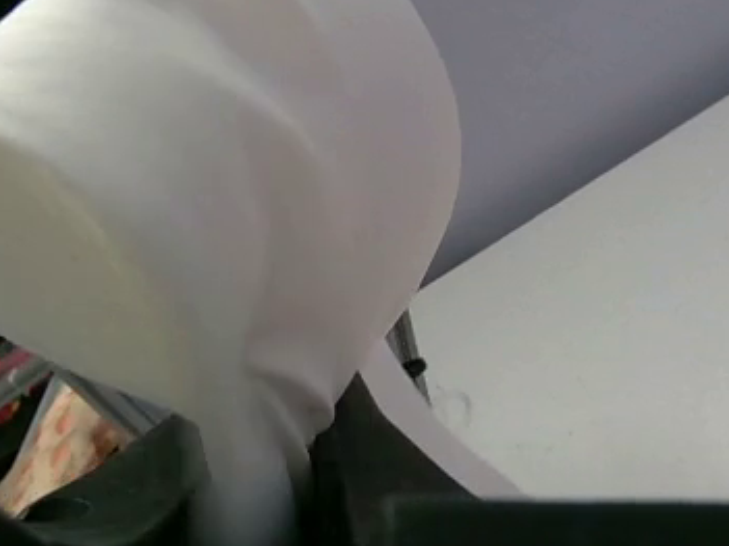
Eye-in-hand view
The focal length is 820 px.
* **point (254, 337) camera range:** 9.8 cm
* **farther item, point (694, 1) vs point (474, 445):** point (694, 1)
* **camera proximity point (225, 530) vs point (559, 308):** point (225, 530)
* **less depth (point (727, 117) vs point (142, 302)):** point (142, 302)
